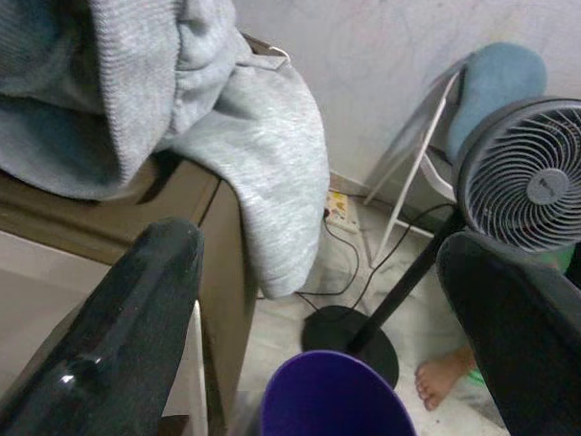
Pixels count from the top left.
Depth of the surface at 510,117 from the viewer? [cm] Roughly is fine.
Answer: About 59 centimeters from the camera.
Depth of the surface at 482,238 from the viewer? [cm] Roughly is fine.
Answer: About 9 centimeters from the camera.
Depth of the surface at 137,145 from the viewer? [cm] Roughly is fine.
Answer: About 13 centimeters from the camera.
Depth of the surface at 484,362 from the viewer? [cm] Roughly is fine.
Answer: About 8 centimeters from the camera.
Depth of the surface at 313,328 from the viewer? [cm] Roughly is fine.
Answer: About 109 centimeters from the camera.
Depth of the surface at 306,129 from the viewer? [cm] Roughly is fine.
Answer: About 28 centimeters from the camera.
